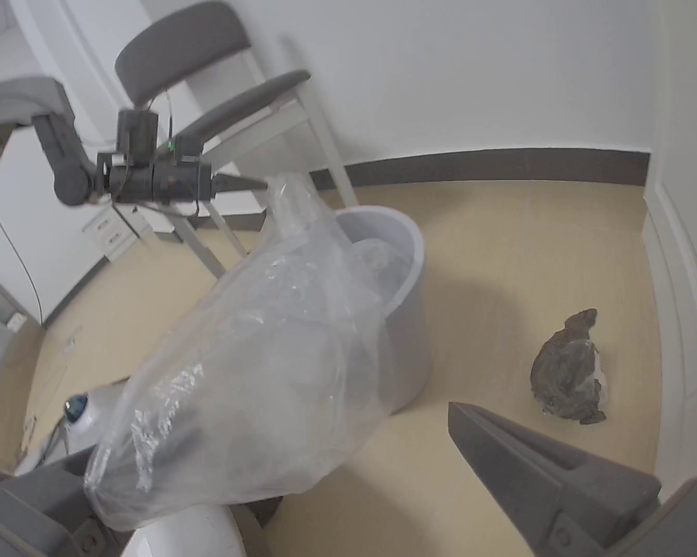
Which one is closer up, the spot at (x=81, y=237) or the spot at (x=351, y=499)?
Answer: spot at (x=351, y=499)
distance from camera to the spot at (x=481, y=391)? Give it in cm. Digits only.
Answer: 36.0
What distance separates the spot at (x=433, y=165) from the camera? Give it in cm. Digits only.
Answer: 78.2
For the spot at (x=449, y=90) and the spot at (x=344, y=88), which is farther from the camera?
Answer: spot at (x=344, y=88)
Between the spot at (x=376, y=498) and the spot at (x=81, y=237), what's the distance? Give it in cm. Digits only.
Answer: 343.5
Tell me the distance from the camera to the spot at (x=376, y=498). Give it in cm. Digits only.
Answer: 29.5
